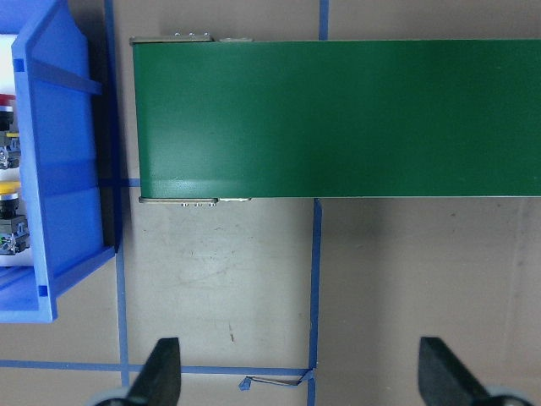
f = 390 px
Query: In this wrist-cam shot, is the yellow cap at column 8, row 186 right of the fingers? Answer in JSON.
Result: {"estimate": false}
Query: What's the horizontal offset of the blue bin at column 55, row 89 from the tool tip in this view? Give it in mm. Answer in JSON. Positive means right.
Result: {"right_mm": -218}
Query: Am I supposed to move up or down in my camera frame to point at the blue bin at column 55, row 89? Answer in JSON.
Result: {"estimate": "up"}
